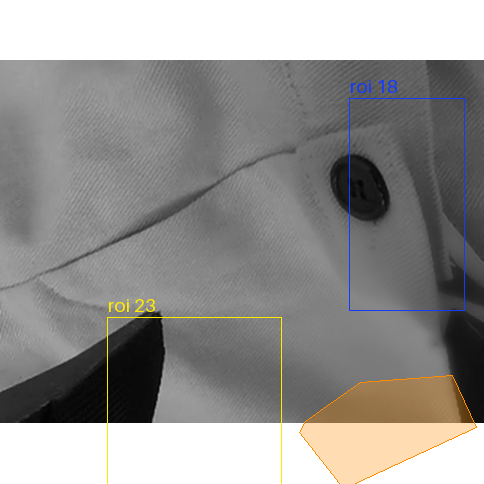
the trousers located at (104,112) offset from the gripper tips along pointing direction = 9.7 centimetres
